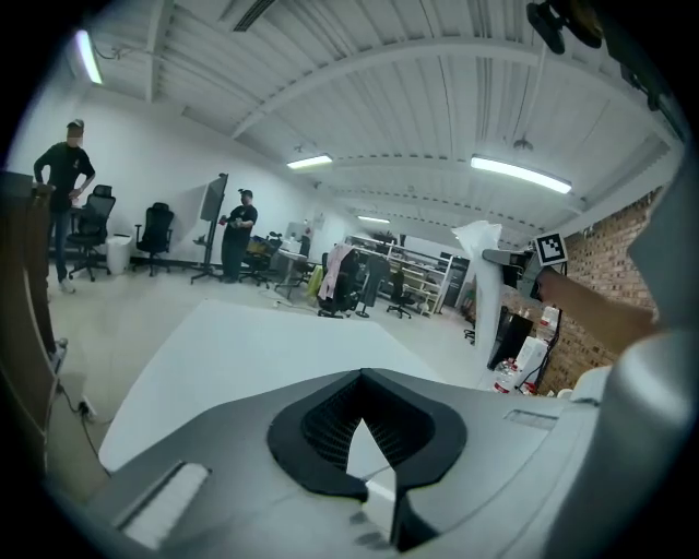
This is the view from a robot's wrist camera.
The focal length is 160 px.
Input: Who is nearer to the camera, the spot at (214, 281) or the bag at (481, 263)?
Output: The bag at (481, 263).
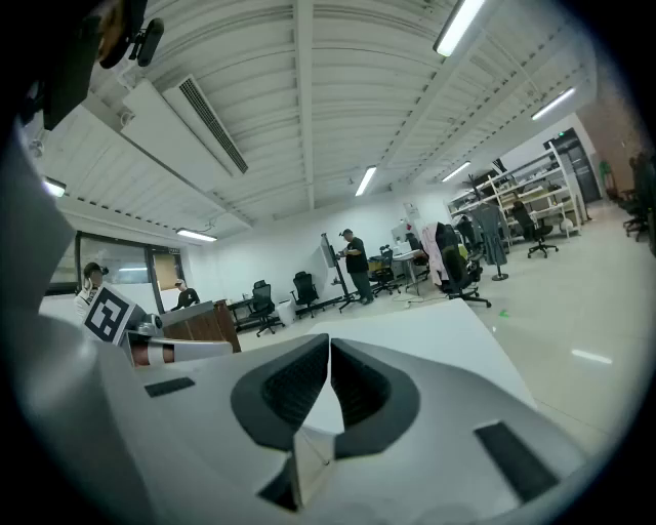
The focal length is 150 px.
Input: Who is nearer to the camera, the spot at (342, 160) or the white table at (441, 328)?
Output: The white table at (441, 328).
